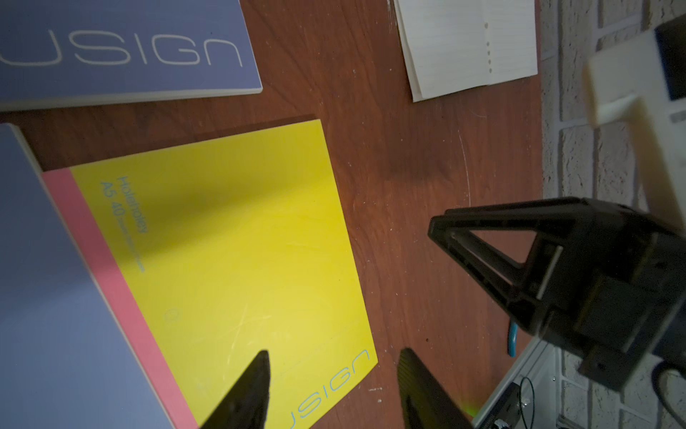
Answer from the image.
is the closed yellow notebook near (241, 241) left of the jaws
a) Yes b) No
a
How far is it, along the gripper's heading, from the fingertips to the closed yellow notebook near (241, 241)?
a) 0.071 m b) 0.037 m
a
